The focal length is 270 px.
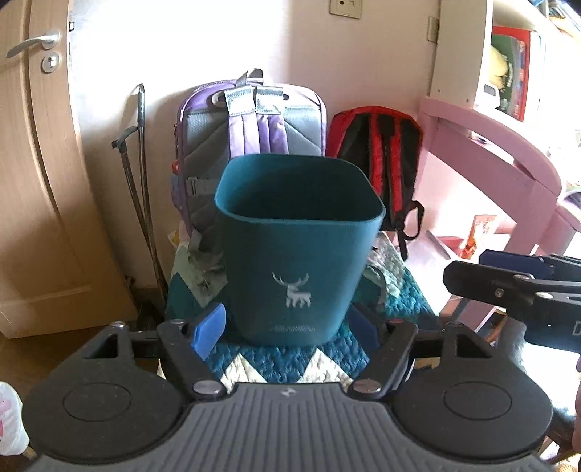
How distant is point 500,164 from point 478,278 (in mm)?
424

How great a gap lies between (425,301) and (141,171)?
0.782 meters

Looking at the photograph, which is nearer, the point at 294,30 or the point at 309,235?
the point at 309,235

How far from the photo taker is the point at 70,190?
542 mm

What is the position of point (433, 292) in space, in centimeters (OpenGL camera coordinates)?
(44.1, -15.6, -73.5)

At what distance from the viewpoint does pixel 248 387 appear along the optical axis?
61 mm

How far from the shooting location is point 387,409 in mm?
52

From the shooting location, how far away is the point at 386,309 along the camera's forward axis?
0.560m

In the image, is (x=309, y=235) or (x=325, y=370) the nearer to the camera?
(x=309, y=235)

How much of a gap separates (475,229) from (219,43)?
40.30 inches

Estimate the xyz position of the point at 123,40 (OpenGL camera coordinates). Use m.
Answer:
(-0.412, 0.500, -0.439)

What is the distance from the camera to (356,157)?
25.84 inches

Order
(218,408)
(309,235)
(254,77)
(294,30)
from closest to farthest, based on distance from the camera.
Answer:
(218,408) < (309,235) < (254,77) < (294,30)

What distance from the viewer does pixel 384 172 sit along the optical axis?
670 millimetres

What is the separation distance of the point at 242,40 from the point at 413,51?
463mm

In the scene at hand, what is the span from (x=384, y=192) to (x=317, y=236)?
45.7cm

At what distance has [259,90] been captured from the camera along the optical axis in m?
0.431

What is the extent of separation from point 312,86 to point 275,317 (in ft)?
1.824

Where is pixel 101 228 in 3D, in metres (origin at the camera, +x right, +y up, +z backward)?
(-0.543, 0.037, -0.649)

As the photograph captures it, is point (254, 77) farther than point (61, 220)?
No

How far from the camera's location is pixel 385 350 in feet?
0.256

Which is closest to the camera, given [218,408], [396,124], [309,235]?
[218,408]

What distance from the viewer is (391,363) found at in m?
0.070
